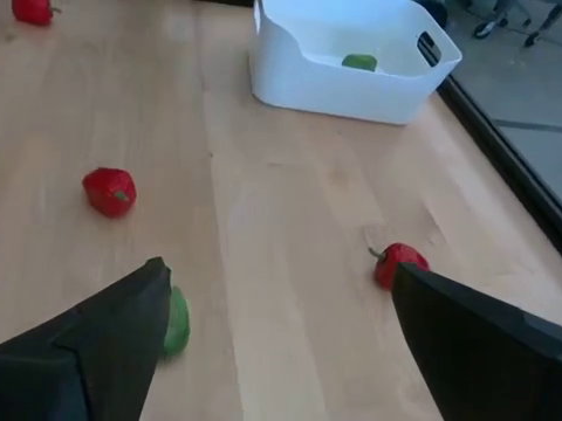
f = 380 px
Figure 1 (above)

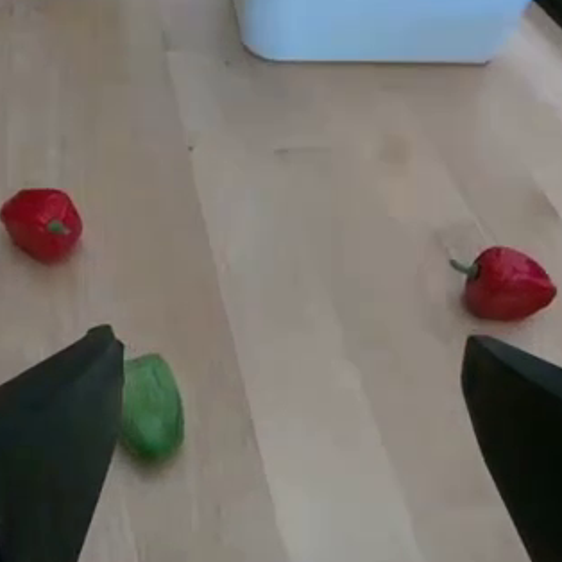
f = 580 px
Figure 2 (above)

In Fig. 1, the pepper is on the left.
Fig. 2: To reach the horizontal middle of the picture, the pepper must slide left.
